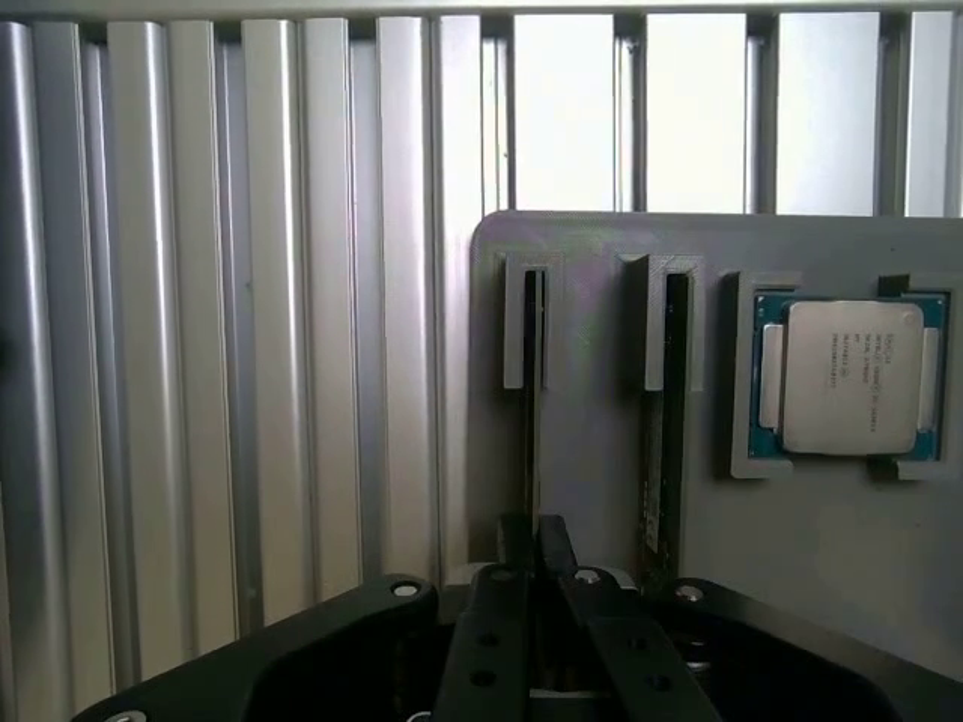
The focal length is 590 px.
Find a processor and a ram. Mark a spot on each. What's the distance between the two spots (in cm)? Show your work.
Processor: pixel (838, 376), depth ≈ 15.9 cm
Ram: pixel (528, 376), depth ≈ 15.7 cm
Offset in the image plane ≈ 8.4 cm
Depth offset = 15.9 - 15.7 = 0.2 cm
Total distance = sqrt(offset in the image plane^2 + depth offset^2) = sqrt(8.4^2 + 0.2^2) = 8.4 cm
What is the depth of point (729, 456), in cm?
16.6
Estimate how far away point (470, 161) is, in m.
0.178
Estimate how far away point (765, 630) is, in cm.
8.8
